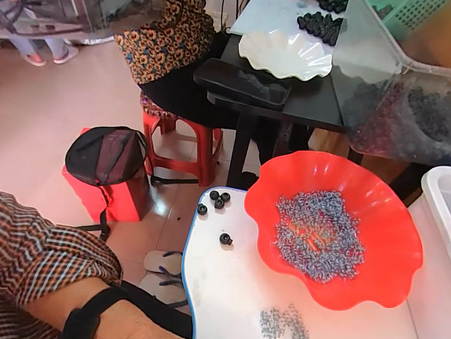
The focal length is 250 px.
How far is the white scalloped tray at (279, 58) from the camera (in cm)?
50.7
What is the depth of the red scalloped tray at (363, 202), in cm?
36.6
